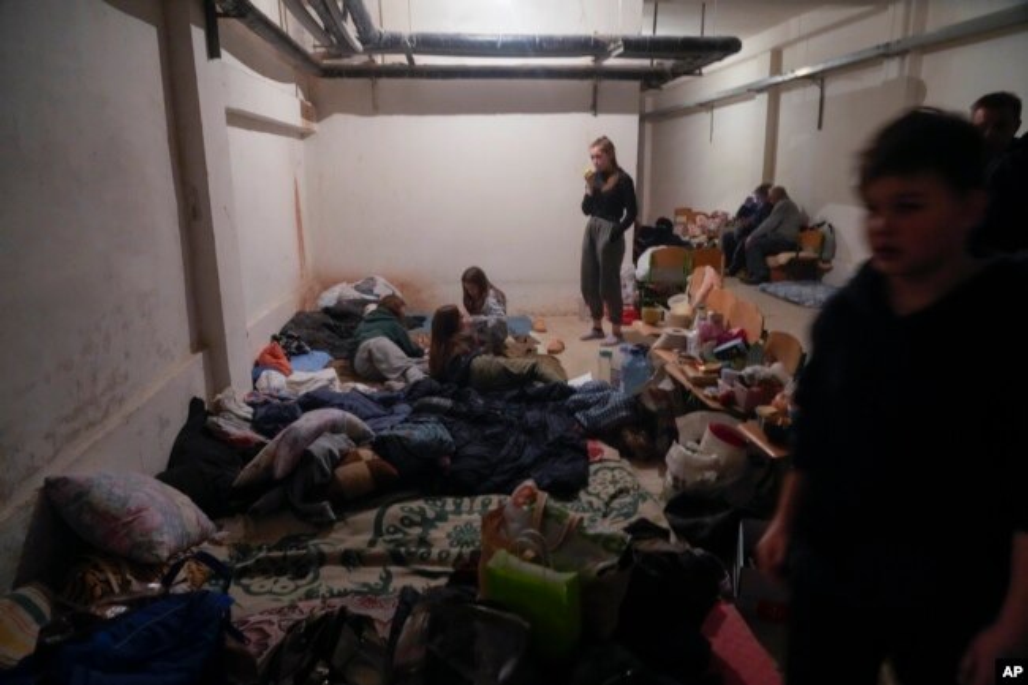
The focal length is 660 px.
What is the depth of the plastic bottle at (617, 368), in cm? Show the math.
Opposite edges: (619, 344), (615, 386)
Real span ≈ 25.4 cm
Span in the image = √((619 - 615)² + (386 - 344)²) = 42 px
Distance = focal length × real span / span in the image = 660 × 25.4 / 42 = 399.1 cm
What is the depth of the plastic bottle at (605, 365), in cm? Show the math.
Opposite edges: (605, 347), (603, 381)
Real span ≈ 22.0 cm
Span in the image = √((605 - 603)² + (381 - 347)²) = 34 px
Distance = focal length × real span / span in the image = 660 × 22.0 / 34 = 427.1 cm
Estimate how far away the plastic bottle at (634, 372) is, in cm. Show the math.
Opposite edges: (636, 344), (635, 394)
Real span ≈ 28.0 cm
Span in the image = √((636 - 635)² + (394 - 344)²) = 50 px
Distance = focal length × real span / span in the image = 660 × 28.0 / 50 = 369.6 cm
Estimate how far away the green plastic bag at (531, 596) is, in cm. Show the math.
Opposite edges: (496, 551), (568, 653)
Real span ≈ 30.8 cm
Span in the image = √((568 - 496)² + (653 - 551)²) = 125 px
Distance = focal length × real span / span in the image = 660 × 30.8 / 125 = 162.6 cm
